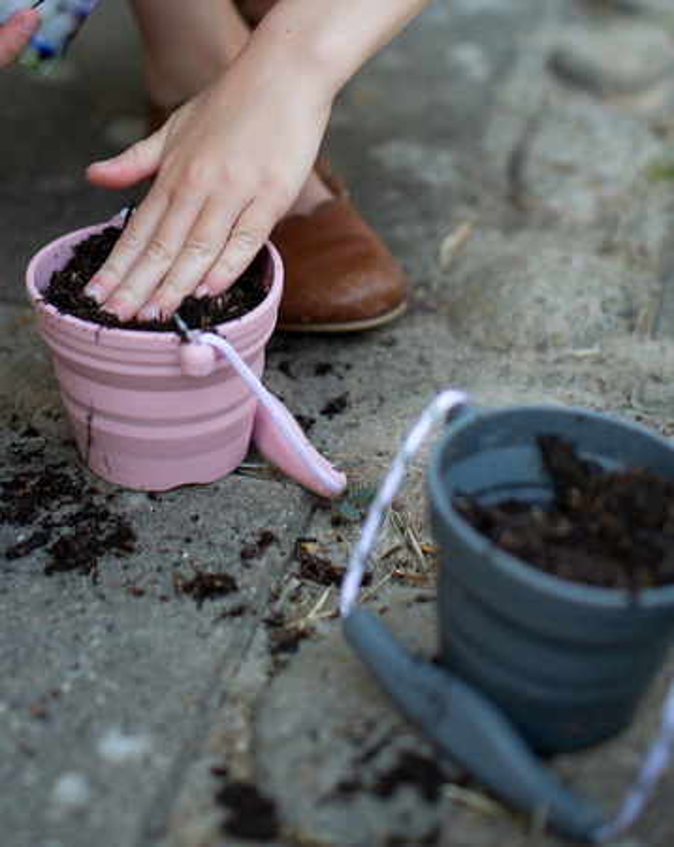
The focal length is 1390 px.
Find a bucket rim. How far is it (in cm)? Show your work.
Location: (140, 334)
Edges: (27, 290), (275, 309)
Span in the image = √((275 − 27)² + (309 − 290)²) = 249 px
Physical span ≈ 12.3 cm
Distance from the camera = focal length × physical span ÷ span in the image = 1390 × 12.3 ÷ 249 = 68.7 cm
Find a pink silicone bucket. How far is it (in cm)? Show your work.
Location: (153, 386)
Edges: (29, 298), (247, 445)
Span in the image = √((247 − 29)² + (445 − 298)²) = 263 px
Physical span ≈ 13.7 cm
Distance from the camera = focal length × physical span ÷ span in the image = 1390 × 13.7 ÷ 263 = 72.4 cm
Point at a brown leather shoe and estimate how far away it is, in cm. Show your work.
Location: (336, 273)
Edges: (296, 215), (375, 326)
Span in the image = √((375 − 296)² + (326 − 215)²) = 136 px
Physical span ≈ 8.8 cm
Distance from the camera = focal length × physical span ÷ span in the image = 1390 × 8.8 ÷ 136 = 89.9 cm
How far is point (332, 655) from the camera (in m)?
0.664
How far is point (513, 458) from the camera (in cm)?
64.3
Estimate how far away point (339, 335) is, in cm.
92.3
